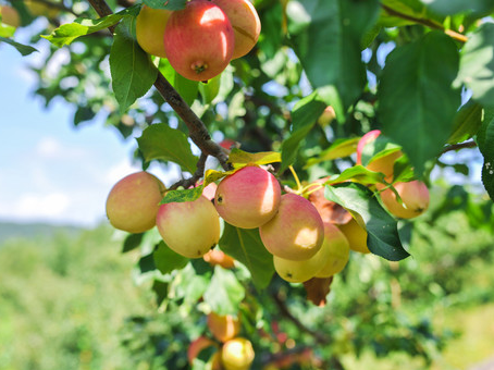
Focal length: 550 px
Operator: Can you tell me which is farther away, the unripe apple at (294, 230) or the green leaf at (420, 96)?
Robot: The unripe apple
Operator: Width across the unripe apple at (294, 230), please. (in meters)
Robot: 0.044 m
Operator: Determine the distance from the unripe apple at (294, 230) to the green leaf at (420, 96). (in meters)
Robot: 0.146 m
